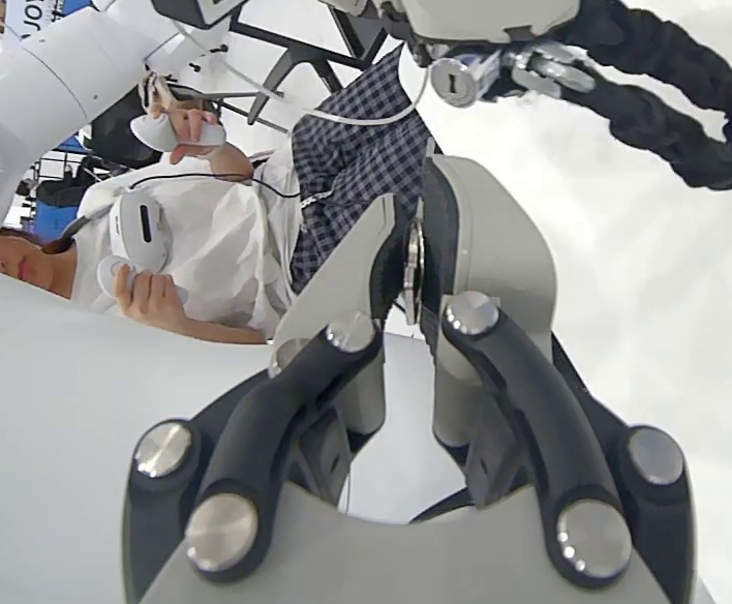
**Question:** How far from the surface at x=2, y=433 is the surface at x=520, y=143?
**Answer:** Around 18.9 in.

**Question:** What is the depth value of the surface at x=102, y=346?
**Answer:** Around 13.7 in.

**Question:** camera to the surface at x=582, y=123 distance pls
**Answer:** Around 17.5 in.

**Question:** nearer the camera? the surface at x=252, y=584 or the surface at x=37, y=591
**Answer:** The surface at x=252, y=584.

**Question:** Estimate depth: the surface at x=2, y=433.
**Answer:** Around 11.2 in.

